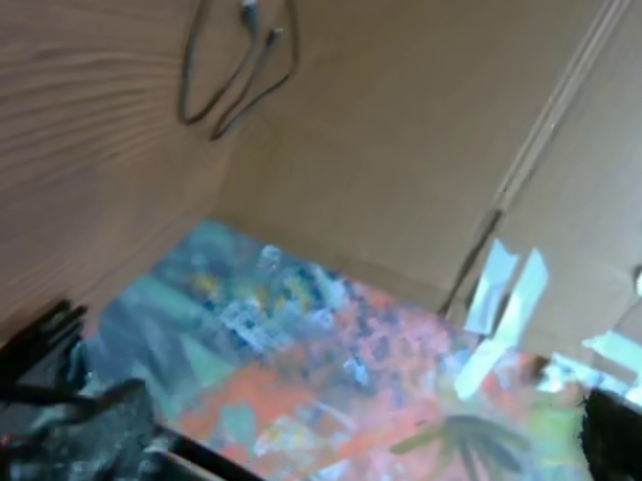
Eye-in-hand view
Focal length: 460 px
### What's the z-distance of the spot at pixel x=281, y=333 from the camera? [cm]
~89.3 cm.

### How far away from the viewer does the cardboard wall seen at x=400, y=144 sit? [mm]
~718 mm.

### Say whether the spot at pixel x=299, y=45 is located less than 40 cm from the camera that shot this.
Nope.

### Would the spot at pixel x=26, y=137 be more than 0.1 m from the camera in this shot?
Yep.

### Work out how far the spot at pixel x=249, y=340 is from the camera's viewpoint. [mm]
~909 mm.

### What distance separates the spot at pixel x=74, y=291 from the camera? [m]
~0.411 m.

